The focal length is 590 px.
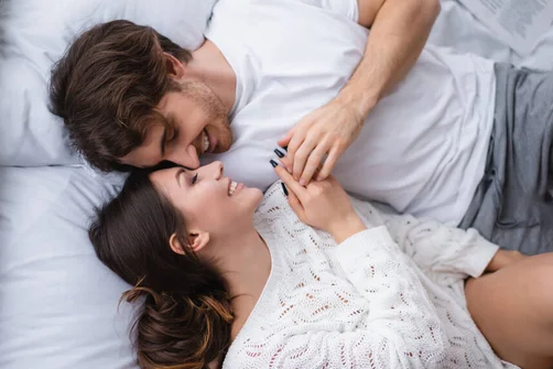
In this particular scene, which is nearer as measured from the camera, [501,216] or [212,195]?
[212,195]

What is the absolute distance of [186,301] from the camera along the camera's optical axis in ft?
3.86

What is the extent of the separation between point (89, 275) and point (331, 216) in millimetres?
494

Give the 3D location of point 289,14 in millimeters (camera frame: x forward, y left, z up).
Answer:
(1272, -27, 366)

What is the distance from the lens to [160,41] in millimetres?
1240

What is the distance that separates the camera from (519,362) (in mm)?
1219

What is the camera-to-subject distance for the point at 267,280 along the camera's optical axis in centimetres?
120

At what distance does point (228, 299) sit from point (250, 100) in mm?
426

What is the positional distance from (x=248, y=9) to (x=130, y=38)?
28 cm

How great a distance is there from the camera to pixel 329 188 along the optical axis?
48.0 inches

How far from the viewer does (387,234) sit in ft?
3.94

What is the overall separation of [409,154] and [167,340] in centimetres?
65

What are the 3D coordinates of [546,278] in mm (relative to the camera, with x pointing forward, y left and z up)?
(1117, -501, -174)

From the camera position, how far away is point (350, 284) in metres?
1.18

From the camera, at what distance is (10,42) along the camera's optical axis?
1.23 meters

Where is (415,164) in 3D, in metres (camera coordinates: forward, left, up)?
(1.34, -0.31, 0.04)

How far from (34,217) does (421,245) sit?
0.81 metres

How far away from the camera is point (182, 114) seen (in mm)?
1149

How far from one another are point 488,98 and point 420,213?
1.03ft

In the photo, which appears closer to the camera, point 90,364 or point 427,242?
point 90,364

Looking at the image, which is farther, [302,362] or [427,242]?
[427,242]
